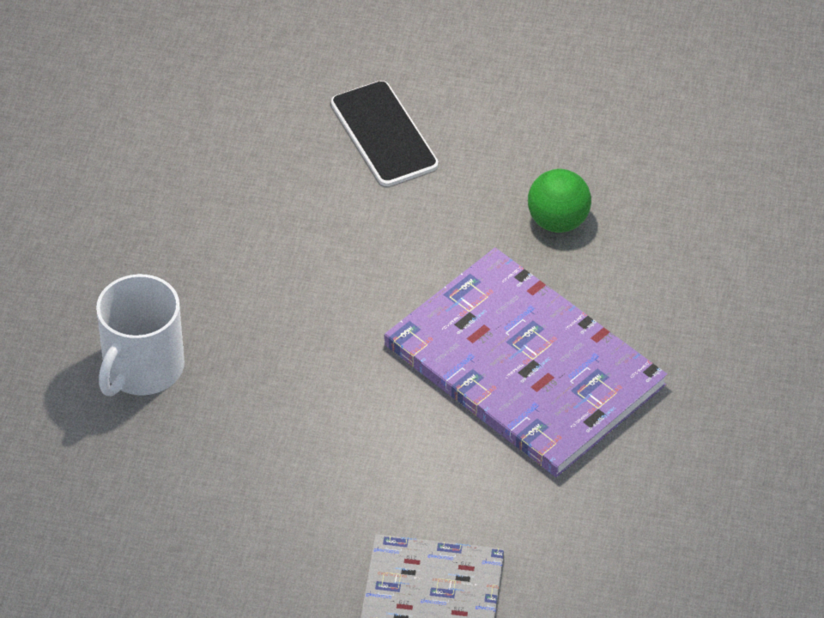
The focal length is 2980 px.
> I'd like the distance from the camera to the ball at (559, 200). [m] No need to be exact.
About 3.1 m from the camera.
> Kindly provide the distance between the ball at (559, 200) and the phone at (384, 133). [m] No need to be exact.
0.2 m or so.
> In this picture, how far from the camera is the phone at (384, 133) in m? No need to be exact.
Somewhere near 3.2 m.
> Using depth, how far is the book at (525, 361) from the mug at (139, 336) in m? No need to be exact.
roughly 0.4 m
> Please compute the straight-line distance between the spot at (516, 388) and the spot at (112, 4). [m] No need to be exact.
~0.7 m
> What is the depth value of the spot at (373, 104) in m? No need to be exact.
About 3.2 m from the camera.
> Please tell me the depth of the mug at (139, 336) as seen from the camera. [m] No need to be exact.
Depth: 2.9 m.
> The spot at (112, 4) — depth in m? No need to be exact.
It's about 3.3 m away.
